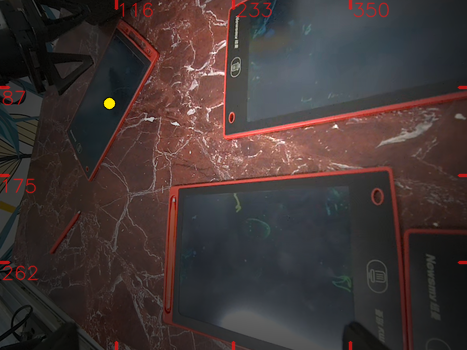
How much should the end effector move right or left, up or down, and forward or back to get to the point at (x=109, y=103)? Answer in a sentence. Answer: Along the gripper's own axes, the point at (x=109, y=103) is offset from the fingertips by 16.6 cm left, 0.6 cm up and 38.1 cm forward.
